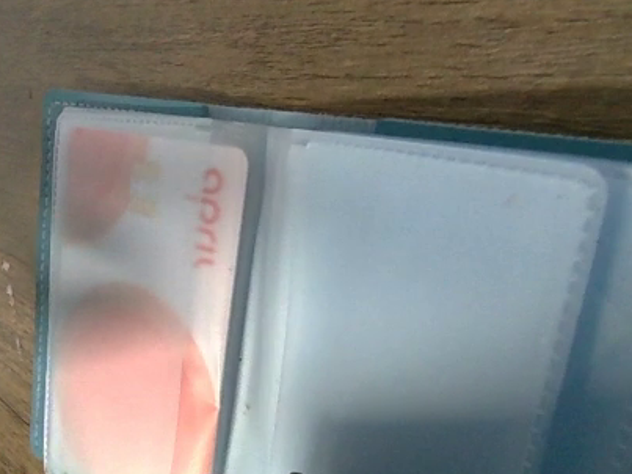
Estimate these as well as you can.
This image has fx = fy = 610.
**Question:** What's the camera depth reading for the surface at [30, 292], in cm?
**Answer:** It's about 18.3 cm away.

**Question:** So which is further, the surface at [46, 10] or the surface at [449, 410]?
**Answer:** That would be the surface at [46, 10].

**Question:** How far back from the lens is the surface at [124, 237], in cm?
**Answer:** Approximately 13.1 cm.

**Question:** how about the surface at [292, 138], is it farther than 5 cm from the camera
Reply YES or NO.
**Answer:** YES

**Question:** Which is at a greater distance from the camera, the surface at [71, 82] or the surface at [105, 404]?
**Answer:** That would be the surface at [71, 82].

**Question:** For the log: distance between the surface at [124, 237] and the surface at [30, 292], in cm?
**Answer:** Looks like 7.2 cm.

